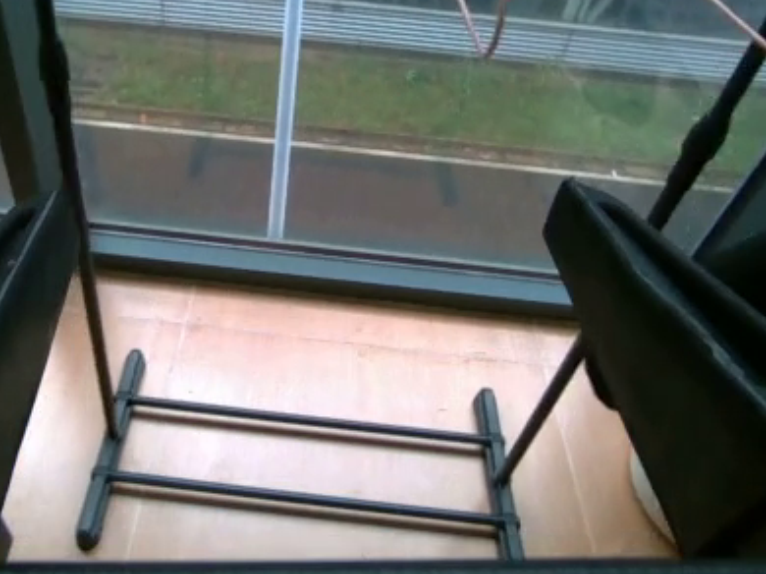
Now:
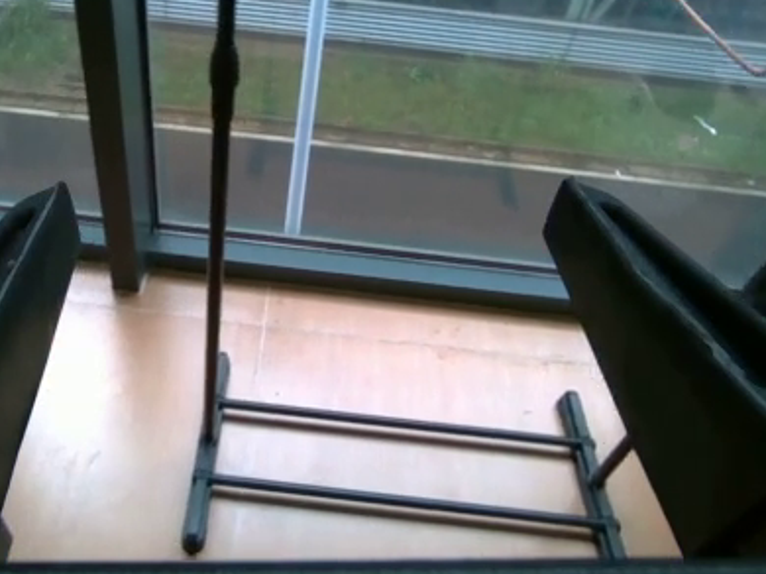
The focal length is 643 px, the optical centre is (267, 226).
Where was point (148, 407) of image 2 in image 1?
[59, 405]
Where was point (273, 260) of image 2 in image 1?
[203, 259]
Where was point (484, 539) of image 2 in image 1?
[385, 537]
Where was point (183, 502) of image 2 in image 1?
[80, 499]
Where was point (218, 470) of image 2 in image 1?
[121, 467]
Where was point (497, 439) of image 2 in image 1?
[410, 437]
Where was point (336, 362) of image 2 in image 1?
[253, 360]
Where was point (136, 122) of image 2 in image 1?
[45, 121]
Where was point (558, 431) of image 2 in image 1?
[471, 429]
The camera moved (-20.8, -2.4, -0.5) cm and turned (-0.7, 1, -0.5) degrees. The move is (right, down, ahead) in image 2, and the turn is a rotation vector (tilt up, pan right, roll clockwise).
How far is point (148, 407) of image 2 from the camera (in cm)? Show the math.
In image 1: (59, 405)
Lens distortion: small
Corrected for the turn = (59, 405) rotated by (0.7, -1, 0.5) degrees = (46, 396)
Shift in x = 46 - 148 = -102 px
Pixels from centre = 46 - 267 = -221 px
Depth = (focal length × move right - pixels from centre × move ahead) / shift = (643 × (-20.8) - (-221) × (-0.5)) / (-102) = (-13374.4 - 110.5) / (-102) = -13484.9 / (-102) = 132.2 cm
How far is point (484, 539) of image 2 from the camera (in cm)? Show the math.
In image 1: (385, 537)
Lens distortion: small
Corrected for the turn = (385, 537) rotated by (0.7, -1, 0.5) degrees = (370, 527)
Shift in x = 370 - 484 = -114 px
Pixels from centre = 370 - 267 = 103 px
Depth = (focal length × move right - pixels from centre × move ahead) / shift = (643 × (-20.8) - 103 × (-0.5)) / (-114) = (-13374.4 - (-51.5)) / (-114) = -13322.9 / (-114) = 116.9 cm
